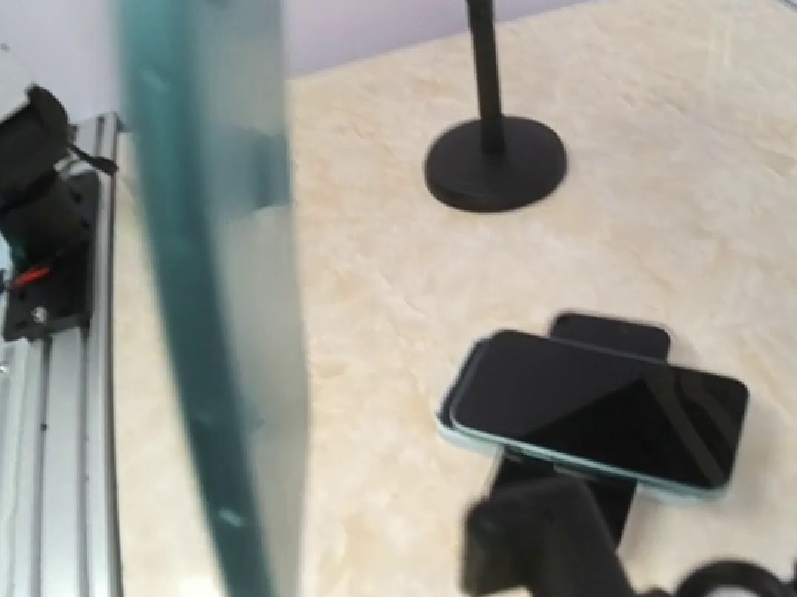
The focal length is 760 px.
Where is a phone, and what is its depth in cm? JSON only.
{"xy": [587, 408], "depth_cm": 38.1}
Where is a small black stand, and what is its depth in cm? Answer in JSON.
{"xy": [495, 163], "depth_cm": 57.1}
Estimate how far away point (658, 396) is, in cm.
38.0
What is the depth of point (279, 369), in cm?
11.9
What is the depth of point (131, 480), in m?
0.412
